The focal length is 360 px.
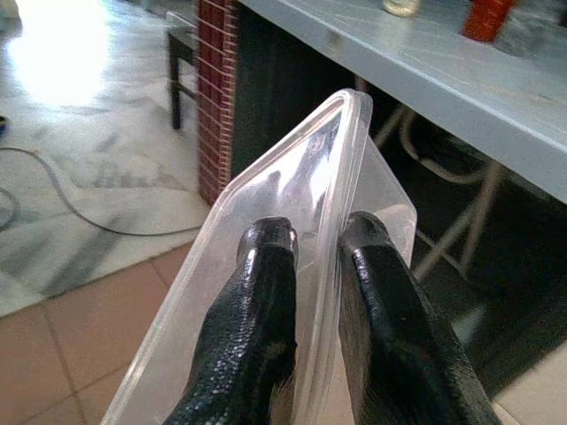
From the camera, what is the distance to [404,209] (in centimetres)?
14.9

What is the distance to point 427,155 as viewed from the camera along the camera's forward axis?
3.058ft

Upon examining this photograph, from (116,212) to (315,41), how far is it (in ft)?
2.748

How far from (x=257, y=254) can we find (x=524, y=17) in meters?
0.665

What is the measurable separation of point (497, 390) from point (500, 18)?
0.604 meters

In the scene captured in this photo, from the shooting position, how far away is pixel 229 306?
0.065 meters

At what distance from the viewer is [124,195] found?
1.187 m

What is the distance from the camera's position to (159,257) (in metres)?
1.022

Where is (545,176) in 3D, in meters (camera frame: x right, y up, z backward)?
(0.253, 0.030, -0.347)

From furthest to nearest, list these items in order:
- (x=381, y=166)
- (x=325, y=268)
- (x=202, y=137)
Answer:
(x=202, y=137) > (x=381, y=166) > (x=325, y=268)

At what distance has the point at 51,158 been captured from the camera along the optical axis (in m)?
1.267

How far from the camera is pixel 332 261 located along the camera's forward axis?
0.092 m

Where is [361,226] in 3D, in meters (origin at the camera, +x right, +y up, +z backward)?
(0.019, -0.005, -0.088)

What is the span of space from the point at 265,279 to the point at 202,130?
1.057 meters

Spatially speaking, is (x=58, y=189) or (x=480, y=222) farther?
(x=58, y=189)

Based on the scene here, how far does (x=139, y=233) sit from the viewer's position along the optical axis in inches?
42.20

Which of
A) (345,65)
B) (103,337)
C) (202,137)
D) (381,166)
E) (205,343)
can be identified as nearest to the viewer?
(205,343)

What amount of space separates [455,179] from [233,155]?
1.924 feet

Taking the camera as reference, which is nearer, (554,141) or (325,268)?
(325,268)

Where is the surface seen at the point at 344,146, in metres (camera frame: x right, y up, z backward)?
(0.019, 0.019, -0.111)

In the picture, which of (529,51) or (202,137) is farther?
(202,137)

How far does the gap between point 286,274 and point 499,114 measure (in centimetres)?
38.3

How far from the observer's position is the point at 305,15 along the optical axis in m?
0.579
